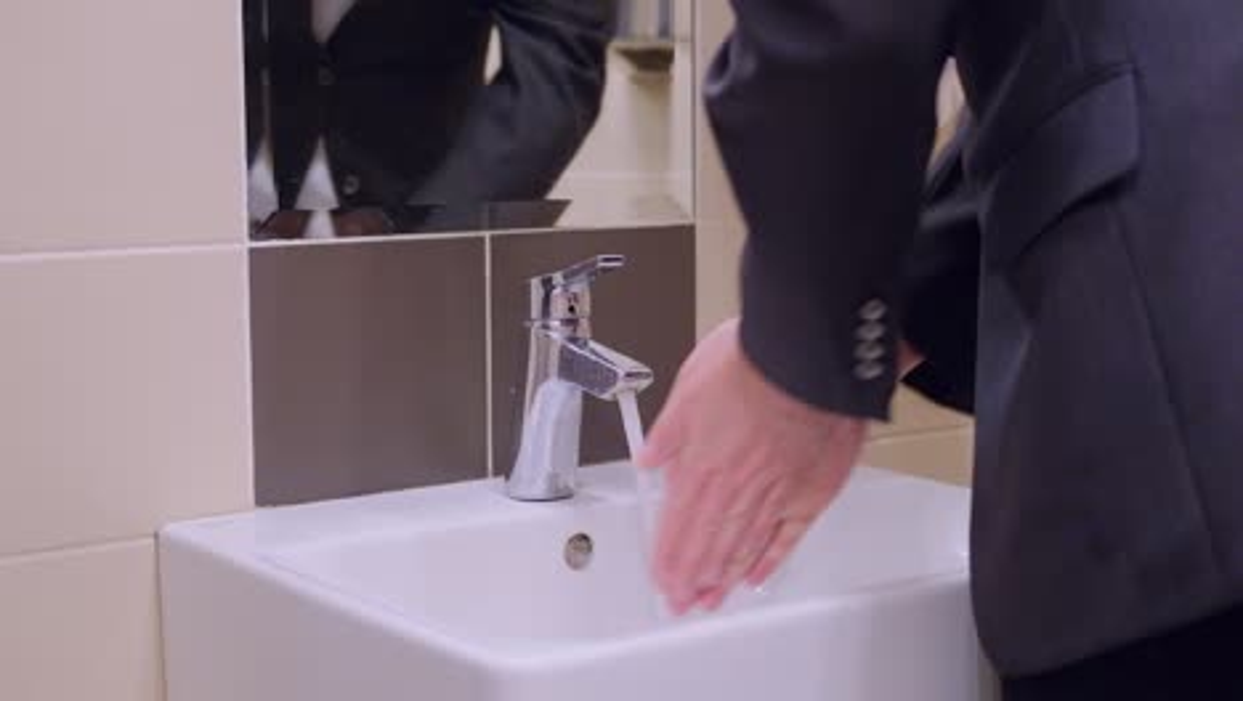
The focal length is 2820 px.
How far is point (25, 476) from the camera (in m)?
1.654
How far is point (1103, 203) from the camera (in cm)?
124.1
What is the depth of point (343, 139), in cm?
178.2
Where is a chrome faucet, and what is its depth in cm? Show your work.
Location: (564, 381)
Edges: (540, 500), (588, 261)
Apparent size = √((588 - 540)² + (500 - 261)²) = 244 px
Actual size ≈ 15.5 cm
Distance from the camera = focal length · actual size / apparent size = 2820 · 15.5 / 244 = 179.1 cm
